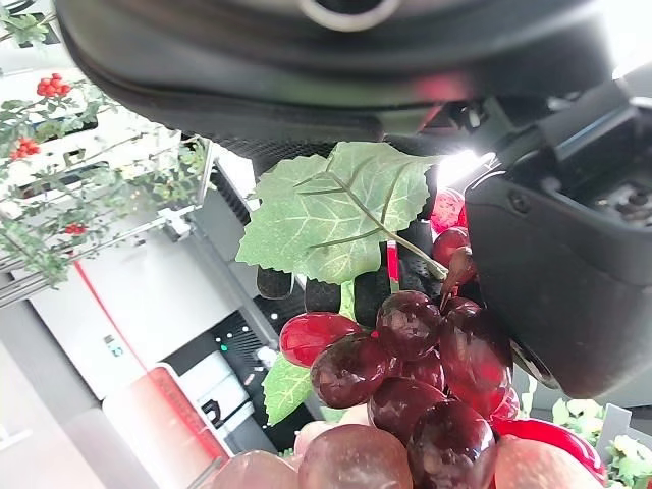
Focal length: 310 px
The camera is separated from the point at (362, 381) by 0.096 m.
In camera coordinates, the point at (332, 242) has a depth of 0.118 m.
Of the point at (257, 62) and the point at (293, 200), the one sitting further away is the point at (293, 200).
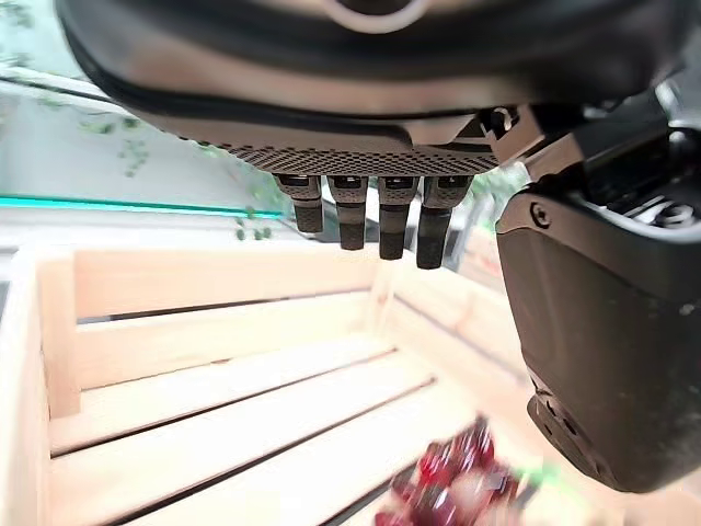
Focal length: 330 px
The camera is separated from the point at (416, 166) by 0.076 m.
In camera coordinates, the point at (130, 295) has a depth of 0.283 m.
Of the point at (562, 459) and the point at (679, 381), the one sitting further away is the point at (562, 459).
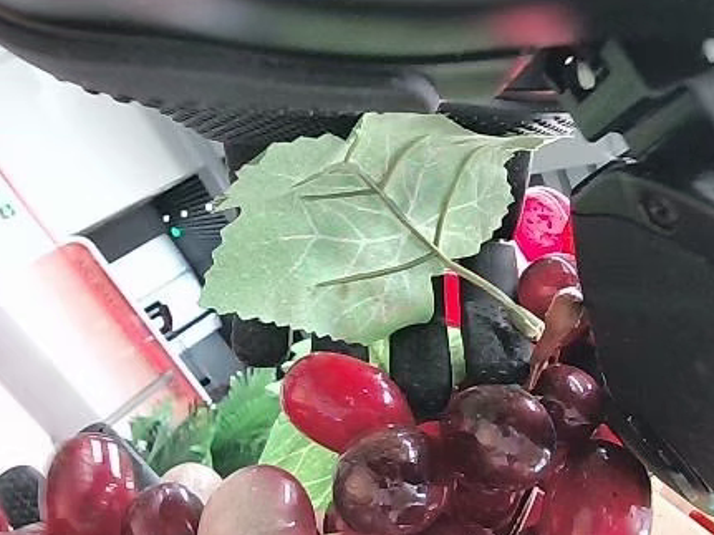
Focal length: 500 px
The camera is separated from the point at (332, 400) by 0.097 m.
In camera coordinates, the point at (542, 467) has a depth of 0.083 m.
